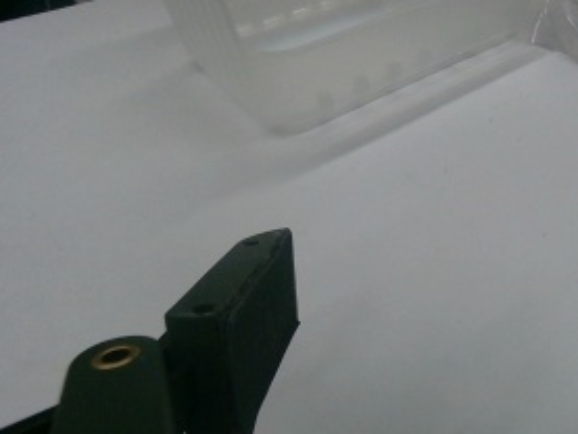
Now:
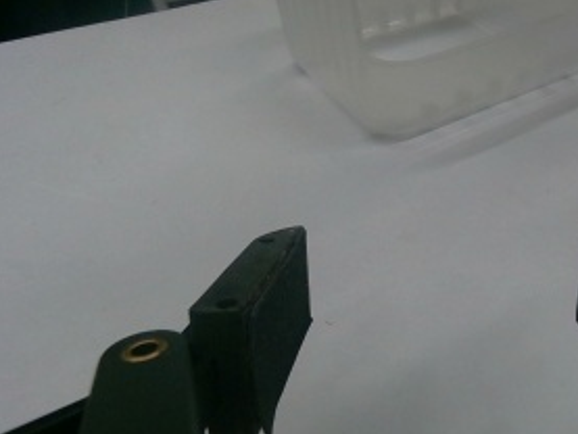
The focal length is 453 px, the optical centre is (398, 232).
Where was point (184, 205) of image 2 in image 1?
[67, 220]
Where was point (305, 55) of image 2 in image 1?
[198, 51]
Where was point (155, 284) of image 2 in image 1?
[31, 308]
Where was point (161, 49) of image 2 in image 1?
[49, 53]
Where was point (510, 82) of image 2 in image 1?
[410, 64]
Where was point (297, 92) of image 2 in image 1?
[195, 90]
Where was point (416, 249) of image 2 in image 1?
[309, 244]
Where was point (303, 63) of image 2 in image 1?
[198, 59]
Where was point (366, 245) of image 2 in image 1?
hidden
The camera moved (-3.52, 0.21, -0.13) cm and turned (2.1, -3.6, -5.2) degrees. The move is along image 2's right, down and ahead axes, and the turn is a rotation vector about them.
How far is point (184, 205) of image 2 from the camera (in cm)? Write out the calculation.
In image 1: (67, 220)
Lens distortion: small
Corrected for the turn = (67, 220) rotated by (-2.1, 3.6, 5.2) degrees = (111, 209)
Shift in x = 111 - 184 = -73 px
Pixels from centre = 111 - 398 = -287 px
Depth = (focal length × move right - pixels from centre × move ahead) / shift = (453 × (-3.52) - (-287) × (-0.13)) / (-73) = (-1594.56 - 37.31) / (-73) = -1631.87 / (-73) = 22.4 cm
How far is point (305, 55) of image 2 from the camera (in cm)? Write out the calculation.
In image 1: (198, 51)
Lens distortion: small
Corrected for the turn = (198, 51) rotated by (-2.1, 3.6, 5.2) degrees = (249, 59)
Shift in x = 249 - 305 = -56 px
Pixels from centre = 249 - 398 = -149 px
Depth = (focal length × move right - pixels from centre × move ahead) / shift = (453 × (-3.52) - (-149) × (-0.13)) / (-56) = (-1594.56 - 19.37) / (-56) = -1613.93 / (-56) = 28.8 cm
